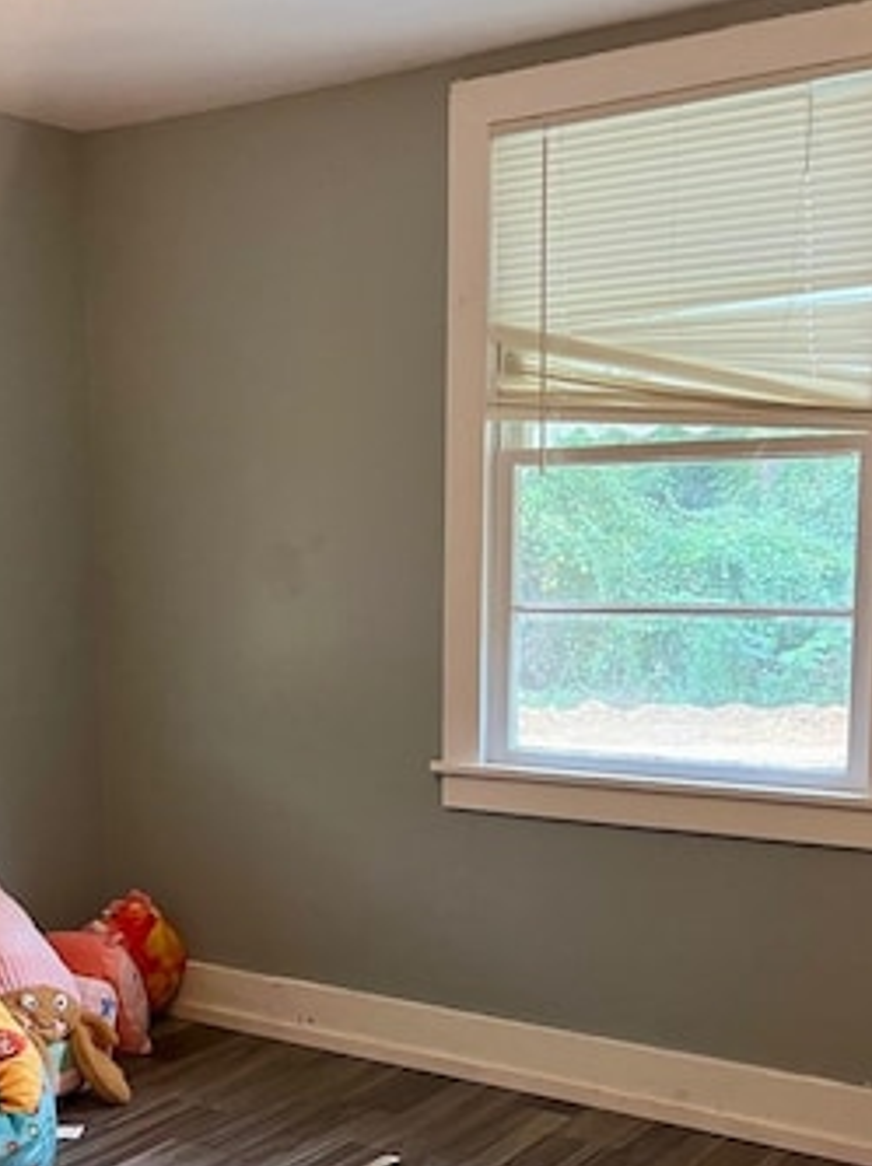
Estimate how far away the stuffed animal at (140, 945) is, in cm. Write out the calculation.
Opposite edges: (111, 900), (178, 999)
Real span ≈ 32.3 cm
Span in the image = √((178 − 111)² + (999 − 900)²) = 120 px
Focal length ≈ 1620 px
Depth = focal length × real span ÷ span in the image = 1620 × 32.3 ÷ 120 = 436.0 cm
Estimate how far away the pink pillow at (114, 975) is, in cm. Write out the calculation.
Opposite edges: (70, 930), (149, 1052)
Real span ≈ 37.4 cm
Span in the image = √((149 − 70)² + (1052 − 930)²) = 145 px
Depth = focal length × real span ÷ span in the image = 1620 × 37.4 ÷ 145 = 417.8 cm
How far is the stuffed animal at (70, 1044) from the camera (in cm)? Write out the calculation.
Opposite edges: (29, 987), (127, 1103)
Real span ≈ 36.0 cm
Span in the image = √((127 − 29)² + (1103 − 987)²) = 152 px
Depth = focal length × real span ÷ span in the image = 1620 × 36.0 ÷ 152 = 383.7 cm
